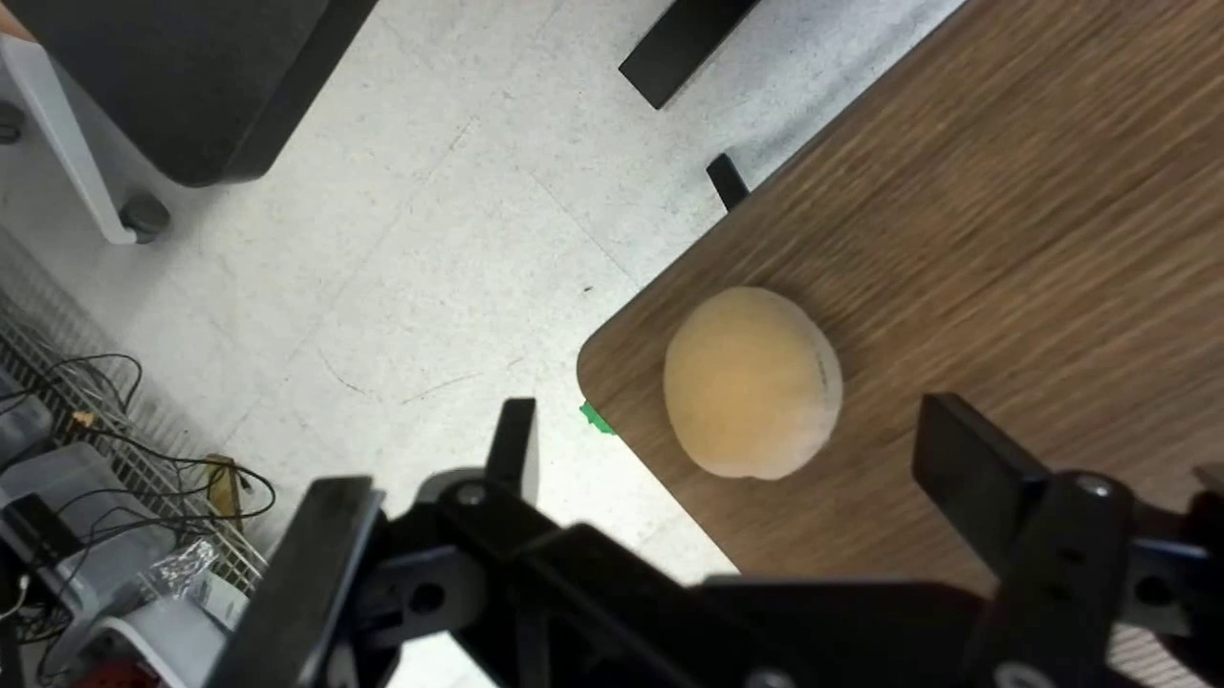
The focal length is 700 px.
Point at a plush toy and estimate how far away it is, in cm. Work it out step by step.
Location: (752, 382)
Endpoints: (753, 287), (753, 478)
Size in the image = 478 − 287 = 191 px
Physical size ≈ 5.1 cm
Distance from the camera = focal length × physical size ÷ size in the image = 700 × 5.1 ÷ 191 = 18.7 cm
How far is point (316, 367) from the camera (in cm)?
120.5
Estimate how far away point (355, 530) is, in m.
0.101
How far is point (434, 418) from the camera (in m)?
1.154
